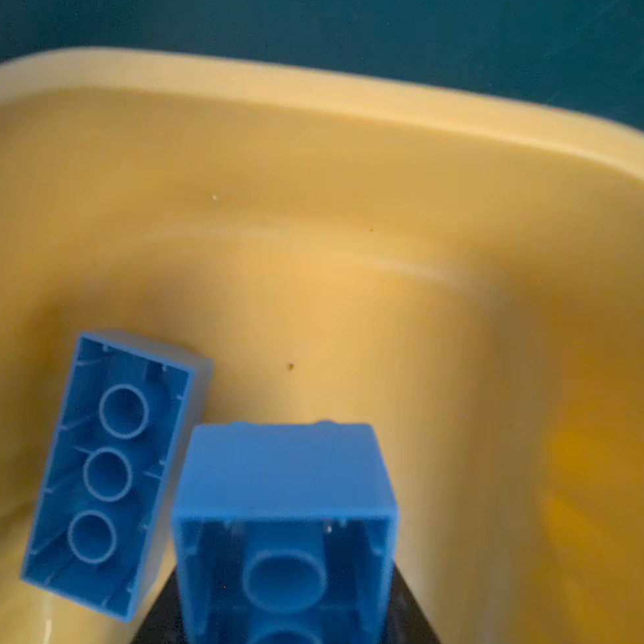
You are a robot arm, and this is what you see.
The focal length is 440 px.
For alignment with the blue lego at [129, 415], the direction of travel is left.
Measured sideways from the fingers, the position of the yellow tub at [475, 273] is 57mm right.
In the gripper's camera frame, the direction toward the yellow tub at [475, 273] is up.
